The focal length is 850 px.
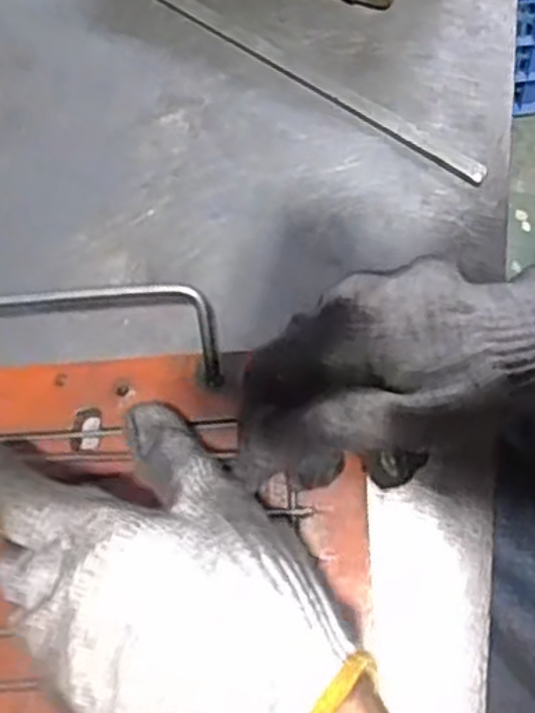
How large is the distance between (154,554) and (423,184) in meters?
0.229

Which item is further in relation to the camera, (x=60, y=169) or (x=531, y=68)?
(x=531, y=68)

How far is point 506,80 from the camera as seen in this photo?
43.8cm

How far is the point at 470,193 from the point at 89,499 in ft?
0.772

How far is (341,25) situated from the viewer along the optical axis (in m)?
0.459

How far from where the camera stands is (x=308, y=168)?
44.1cm

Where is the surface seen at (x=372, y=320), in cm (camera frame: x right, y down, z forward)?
(3.8, -1.4, 30.8)

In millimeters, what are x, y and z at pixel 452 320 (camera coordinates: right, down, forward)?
(67, -13, 307)

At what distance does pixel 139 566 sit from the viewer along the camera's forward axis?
30.7cm

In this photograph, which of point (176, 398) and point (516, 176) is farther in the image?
point (516, 176)

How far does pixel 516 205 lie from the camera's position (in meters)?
1.147

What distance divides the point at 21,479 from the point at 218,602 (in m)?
0.092

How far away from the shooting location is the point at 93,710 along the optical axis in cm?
31.2

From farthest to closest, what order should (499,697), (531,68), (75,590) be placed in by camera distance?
(531,68) → (499,697) → (75,590)

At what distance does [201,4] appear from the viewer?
0.468 m

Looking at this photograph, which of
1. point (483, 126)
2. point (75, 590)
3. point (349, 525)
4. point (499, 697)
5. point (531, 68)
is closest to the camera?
point (75, 590)

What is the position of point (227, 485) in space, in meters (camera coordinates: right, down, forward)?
(-0.014, 0.047, 0.340)

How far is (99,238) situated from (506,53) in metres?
0.241

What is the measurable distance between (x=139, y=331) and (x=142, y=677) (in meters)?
0.173

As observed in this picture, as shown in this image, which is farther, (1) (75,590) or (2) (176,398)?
(2) (176,398)

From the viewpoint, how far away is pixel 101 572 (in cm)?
30.8

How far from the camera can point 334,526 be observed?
38.7cm

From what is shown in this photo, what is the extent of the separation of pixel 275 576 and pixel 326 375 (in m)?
0.069
